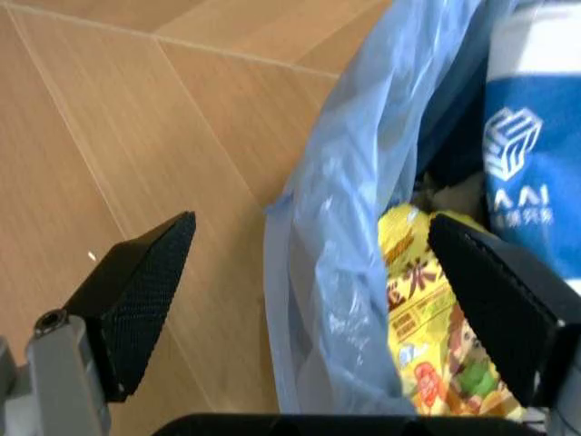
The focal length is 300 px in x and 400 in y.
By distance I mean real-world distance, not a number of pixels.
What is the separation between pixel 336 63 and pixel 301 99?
0.08 metres

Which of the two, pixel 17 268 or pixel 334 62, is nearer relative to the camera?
pixel 17 268

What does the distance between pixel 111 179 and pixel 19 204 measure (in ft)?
0.32

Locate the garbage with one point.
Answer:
(426, 336)

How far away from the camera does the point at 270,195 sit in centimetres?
37.9

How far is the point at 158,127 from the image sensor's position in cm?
38.6

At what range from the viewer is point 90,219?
1.121 ft

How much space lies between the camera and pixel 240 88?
418 millimetres

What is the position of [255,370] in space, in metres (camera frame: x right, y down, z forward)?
(-0.036, 0.124, 0.328)

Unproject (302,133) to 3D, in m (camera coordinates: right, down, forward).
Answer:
(0.021, -0.091, 0.408)

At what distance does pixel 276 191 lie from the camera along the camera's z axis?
380mm

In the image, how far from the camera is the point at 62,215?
1.114 ft

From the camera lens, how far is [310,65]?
17.45 inches

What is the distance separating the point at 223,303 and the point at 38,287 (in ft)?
0.64

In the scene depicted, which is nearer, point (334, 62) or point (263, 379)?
point (263, 379)

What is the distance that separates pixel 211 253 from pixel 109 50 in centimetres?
27.3

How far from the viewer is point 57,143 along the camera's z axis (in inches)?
14.41
